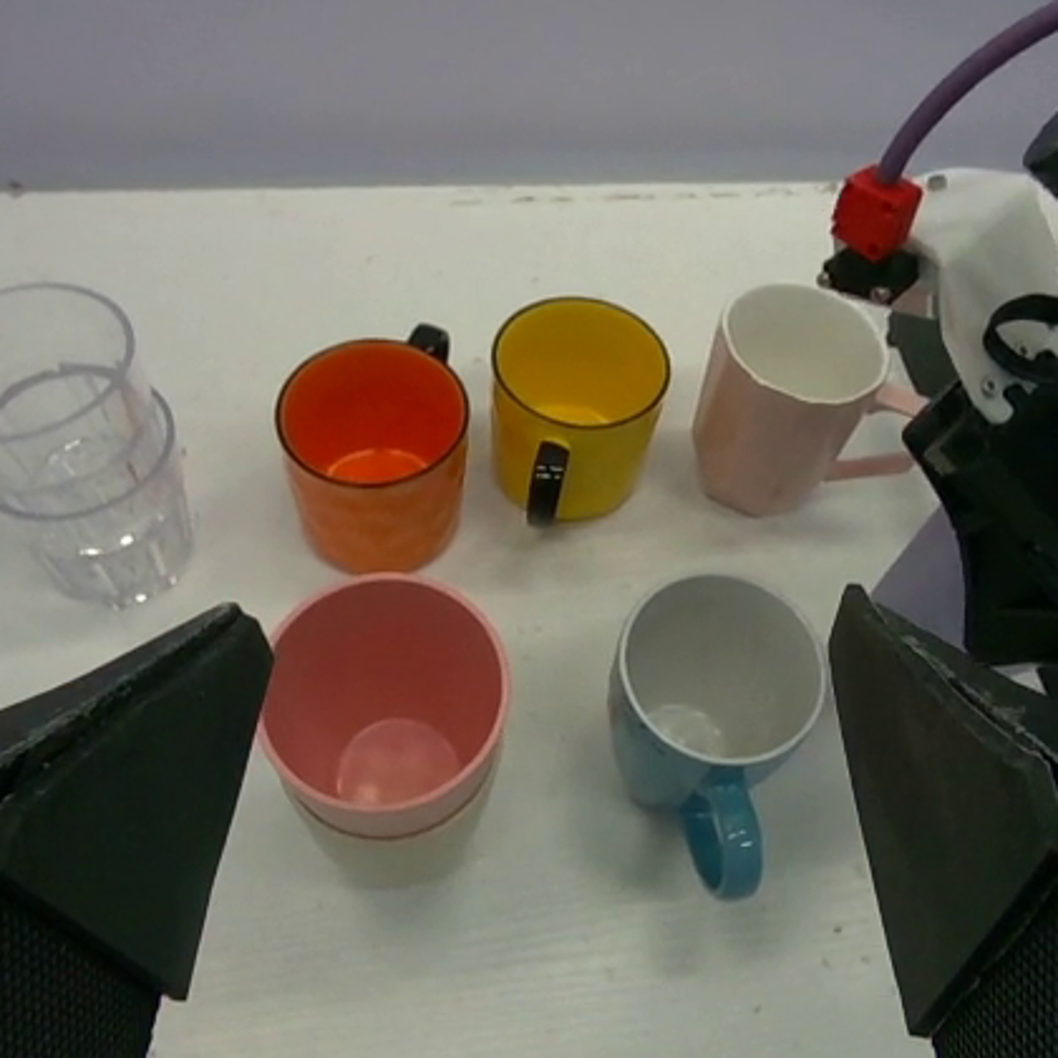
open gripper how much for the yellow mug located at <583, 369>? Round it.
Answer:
8 cm.
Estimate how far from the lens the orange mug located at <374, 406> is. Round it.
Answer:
49 cm.
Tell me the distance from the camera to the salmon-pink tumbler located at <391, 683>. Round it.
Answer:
37 cm.
